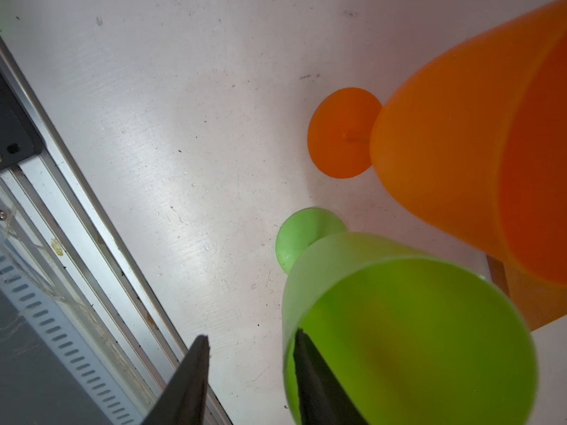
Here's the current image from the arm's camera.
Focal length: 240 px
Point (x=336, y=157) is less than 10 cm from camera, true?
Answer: No.
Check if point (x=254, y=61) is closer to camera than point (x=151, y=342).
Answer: Yes.
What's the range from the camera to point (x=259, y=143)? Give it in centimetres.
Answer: 22.0 cm.
